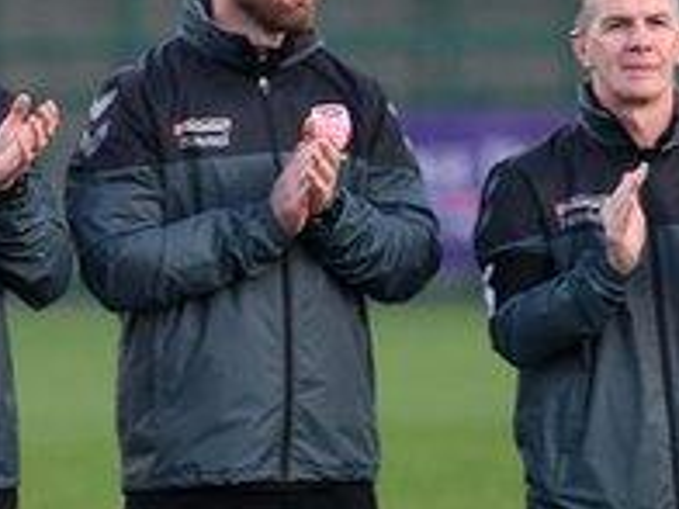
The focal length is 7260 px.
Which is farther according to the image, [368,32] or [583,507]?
[368,32]

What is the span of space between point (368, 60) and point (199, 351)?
32.1 m

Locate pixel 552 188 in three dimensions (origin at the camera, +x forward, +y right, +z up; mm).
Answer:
(15688, 460, 142)

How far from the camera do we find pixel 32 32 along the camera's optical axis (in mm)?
49024

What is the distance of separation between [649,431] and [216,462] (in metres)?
0.96

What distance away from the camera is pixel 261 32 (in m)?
16.0

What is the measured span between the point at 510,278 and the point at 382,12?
32072 mm

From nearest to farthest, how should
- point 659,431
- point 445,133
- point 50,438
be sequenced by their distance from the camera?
point 659,431 → point 50,438 → point 445,133

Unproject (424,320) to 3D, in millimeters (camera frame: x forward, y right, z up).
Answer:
(45434, 531, -412)

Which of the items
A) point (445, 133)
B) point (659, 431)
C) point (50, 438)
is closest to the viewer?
point (659, 431)

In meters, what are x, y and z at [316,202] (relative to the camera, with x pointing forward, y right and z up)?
(15.20, -0.05, 0.11)

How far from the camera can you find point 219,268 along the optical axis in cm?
1542

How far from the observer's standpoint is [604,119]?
1577cm

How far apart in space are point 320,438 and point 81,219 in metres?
0.76

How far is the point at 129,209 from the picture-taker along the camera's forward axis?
51.9 ft

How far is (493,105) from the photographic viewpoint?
1859 inches

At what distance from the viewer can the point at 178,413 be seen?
15.6 metres

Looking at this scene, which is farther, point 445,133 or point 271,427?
point 445,133

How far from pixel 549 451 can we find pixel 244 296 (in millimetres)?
754

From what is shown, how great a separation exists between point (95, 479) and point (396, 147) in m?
14.6

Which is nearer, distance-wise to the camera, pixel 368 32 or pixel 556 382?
pixel 556 382

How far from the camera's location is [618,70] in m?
15.6

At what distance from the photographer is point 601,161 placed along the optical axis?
15.7 metres
